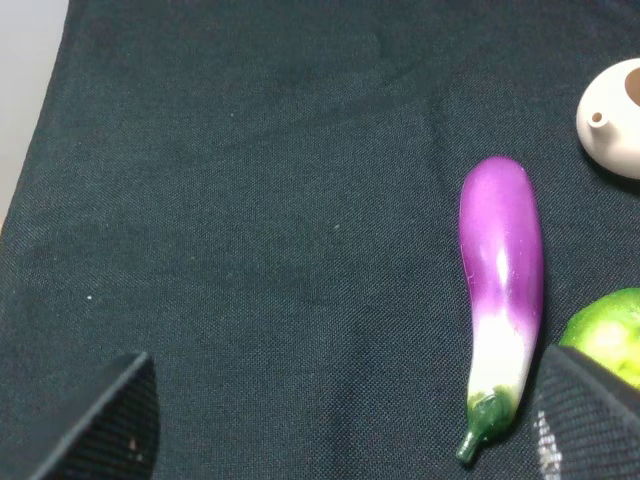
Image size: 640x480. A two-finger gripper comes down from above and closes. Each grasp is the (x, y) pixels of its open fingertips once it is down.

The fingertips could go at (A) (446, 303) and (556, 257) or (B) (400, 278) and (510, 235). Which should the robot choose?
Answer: A

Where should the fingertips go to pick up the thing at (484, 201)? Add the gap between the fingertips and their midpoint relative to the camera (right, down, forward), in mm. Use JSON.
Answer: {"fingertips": [[445, 294], [556, 305]], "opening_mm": 67, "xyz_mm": [112, 39, 379]}

